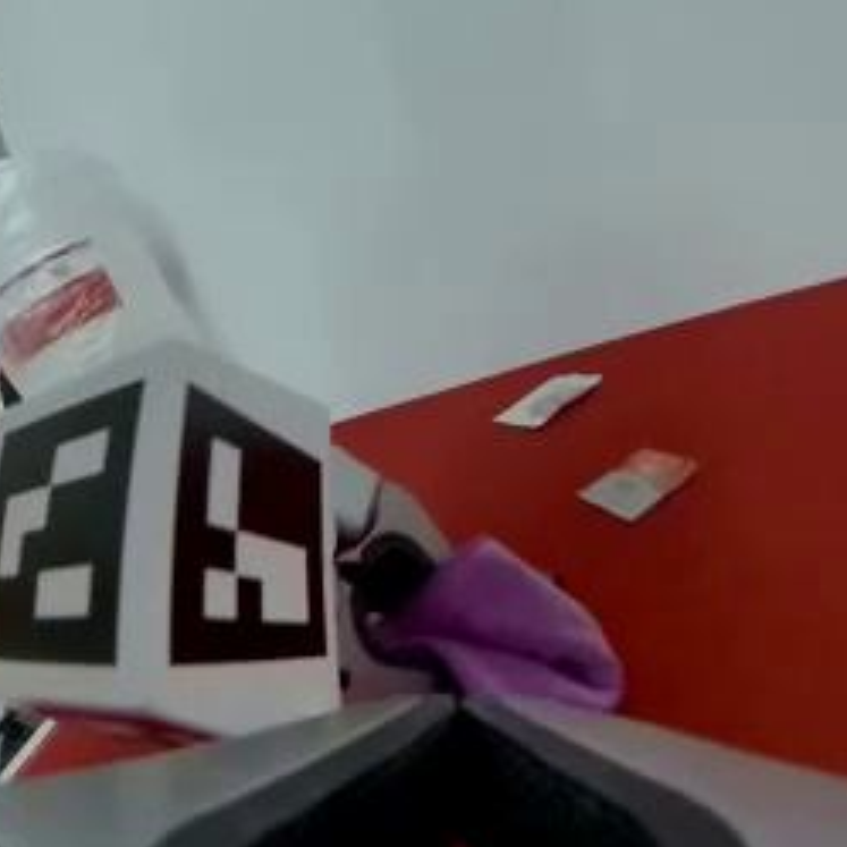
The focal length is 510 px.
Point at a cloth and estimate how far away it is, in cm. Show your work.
Location: (494, 620)
Edges: (419, 589), (620, 681)
Size in the image = √((620 − 419)² + (681 − 589)²) = 221 px
Actual size ≈ 9.2 cm
Depth = focal length × actual size / size in the image = 510 × 9.2 / 221 = 21.2 cm
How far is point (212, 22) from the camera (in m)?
0.562
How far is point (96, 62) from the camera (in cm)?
62.4
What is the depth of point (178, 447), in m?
0.090
